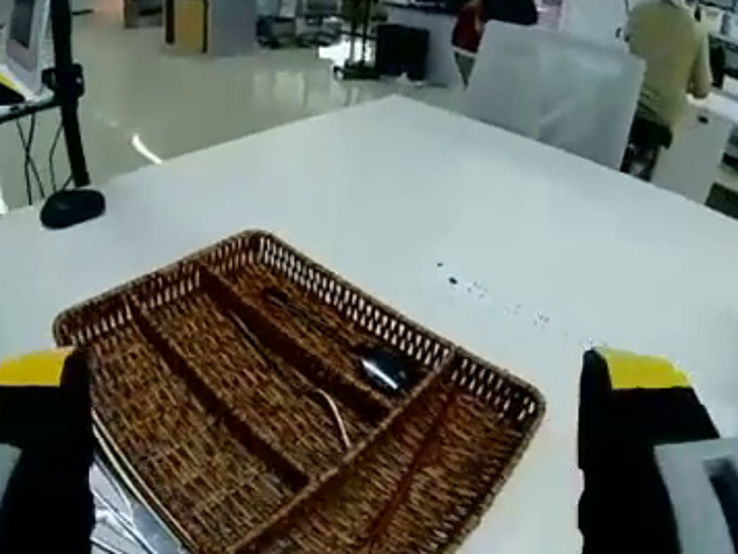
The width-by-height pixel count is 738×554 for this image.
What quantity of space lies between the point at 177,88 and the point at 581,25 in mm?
4882

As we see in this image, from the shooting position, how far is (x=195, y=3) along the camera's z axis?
410.2 centimetres

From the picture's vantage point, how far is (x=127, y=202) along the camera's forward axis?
567 millimetres

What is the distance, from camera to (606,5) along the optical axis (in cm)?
415.5

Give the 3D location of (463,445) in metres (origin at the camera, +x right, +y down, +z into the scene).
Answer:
(0.080, 0.145, 0.349)

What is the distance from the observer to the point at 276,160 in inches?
28.84

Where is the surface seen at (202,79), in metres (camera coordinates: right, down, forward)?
(-1.632, -1.878, 3.743)

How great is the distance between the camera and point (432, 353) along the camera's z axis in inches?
15.33

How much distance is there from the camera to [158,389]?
347mm

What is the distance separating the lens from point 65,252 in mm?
461

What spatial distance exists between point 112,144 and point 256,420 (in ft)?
9.388

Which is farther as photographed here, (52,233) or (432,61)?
(432,61)

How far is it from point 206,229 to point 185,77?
407.4 cm

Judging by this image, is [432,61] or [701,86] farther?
[432,61]

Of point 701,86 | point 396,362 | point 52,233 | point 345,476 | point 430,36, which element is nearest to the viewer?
point 345,476

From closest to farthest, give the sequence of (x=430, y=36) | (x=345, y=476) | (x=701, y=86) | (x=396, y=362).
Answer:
(x=345, y=476) < (x=396, y=362) < (x=701, y=86) < (x=430, y=36)

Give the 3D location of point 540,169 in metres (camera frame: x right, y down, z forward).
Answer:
(0.351, -0.203, 0.826)

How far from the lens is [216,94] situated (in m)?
3.417

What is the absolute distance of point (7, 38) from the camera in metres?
0.554

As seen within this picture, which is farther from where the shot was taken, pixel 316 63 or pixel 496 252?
pixel 316 63

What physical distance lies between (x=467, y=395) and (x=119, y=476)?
299mm

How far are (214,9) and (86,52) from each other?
192.7cm

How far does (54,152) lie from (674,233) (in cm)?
317.4
